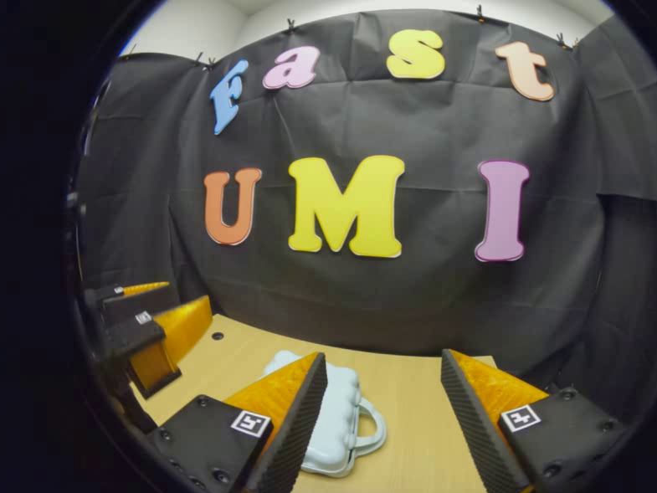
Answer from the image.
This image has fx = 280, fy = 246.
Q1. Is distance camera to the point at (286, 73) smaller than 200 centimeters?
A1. Yes.

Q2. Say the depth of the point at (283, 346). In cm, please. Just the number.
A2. 87.2

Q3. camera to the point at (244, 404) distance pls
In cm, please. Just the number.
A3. 9.6

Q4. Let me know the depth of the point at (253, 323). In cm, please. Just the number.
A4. 102.7

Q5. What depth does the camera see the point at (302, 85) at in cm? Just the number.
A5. 80.9

